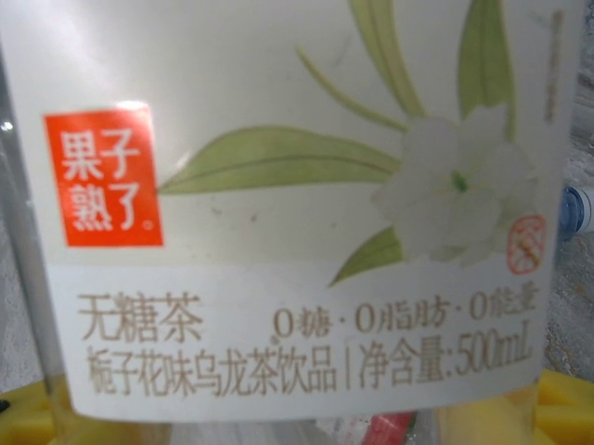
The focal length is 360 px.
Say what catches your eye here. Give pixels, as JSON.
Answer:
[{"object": "white-labelled tea bottle", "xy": [297, 204]}]

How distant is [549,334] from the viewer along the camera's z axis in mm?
243

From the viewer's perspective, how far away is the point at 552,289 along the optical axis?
25.8 cm

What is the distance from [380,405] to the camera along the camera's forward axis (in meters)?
0.05

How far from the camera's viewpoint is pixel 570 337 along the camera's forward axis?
239 mm

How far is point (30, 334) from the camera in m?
0.30

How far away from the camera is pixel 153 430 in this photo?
0.181 ft

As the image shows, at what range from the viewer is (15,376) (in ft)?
0.92
